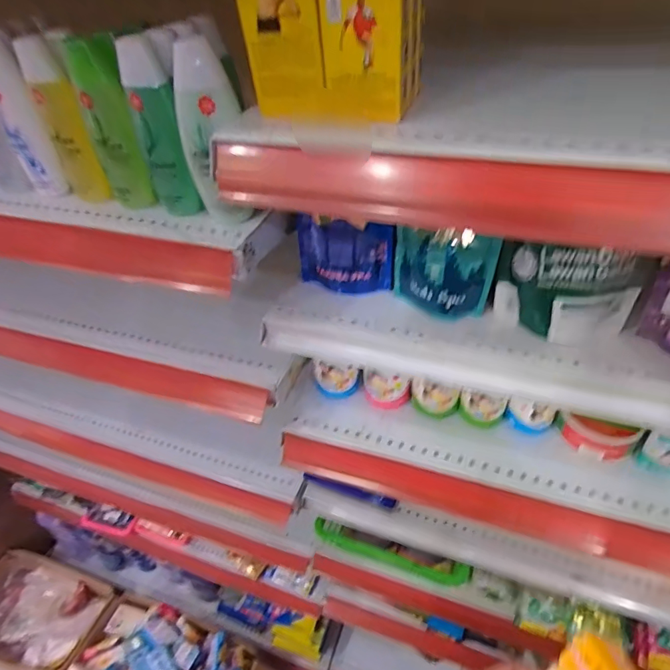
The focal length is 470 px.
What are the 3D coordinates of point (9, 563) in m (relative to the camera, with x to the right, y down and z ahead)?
(-0.934, 0.656, 1.354)

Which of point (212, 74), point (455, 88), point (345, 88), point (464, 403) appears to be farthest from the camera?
point (464, 403)

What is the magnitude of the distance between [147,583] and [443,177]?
4.704 feet

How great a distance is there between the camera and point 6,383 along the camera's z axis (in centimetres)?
106.7

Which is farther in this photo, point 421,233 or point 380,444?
point 380,444

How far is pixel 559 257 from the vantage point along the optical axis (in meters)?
0.365

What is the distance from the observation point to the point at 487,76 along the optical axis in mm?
391

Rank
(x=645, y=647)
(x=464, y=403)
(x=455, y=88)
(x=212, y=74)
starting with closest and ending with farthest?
(x=212, y=74) → (x=455, y=88) → (x=464, y=403) → (x=645, y=647)

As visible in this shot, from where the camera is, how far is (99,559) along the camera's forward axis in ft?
4.437

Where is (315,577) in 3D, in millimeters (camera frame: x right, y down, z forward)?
(-42, 522, 1014)

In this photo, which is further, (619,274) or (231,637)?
(231,637)

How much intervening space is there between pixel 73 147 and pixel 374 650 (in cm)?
129.2

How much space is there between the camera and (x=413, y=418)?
0.531 meters

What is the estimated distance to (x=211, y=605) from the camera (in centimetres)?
135.5

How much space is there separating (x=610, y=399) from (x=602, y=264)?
106mm

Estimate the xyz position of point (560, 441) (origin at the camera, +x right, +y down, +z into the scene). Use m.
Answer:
(0.234, 0.110, 0.489)

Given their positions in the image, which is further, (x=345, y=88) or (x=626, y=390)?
(x=626, y=390)

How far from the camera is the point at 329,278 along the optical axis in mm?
471

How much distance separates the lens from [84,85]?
378 mm

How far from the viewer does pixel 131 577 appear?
4.449ft

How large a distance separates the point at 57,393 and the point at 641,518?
1.171 m

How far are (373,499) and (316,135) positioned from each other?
1.537 ft
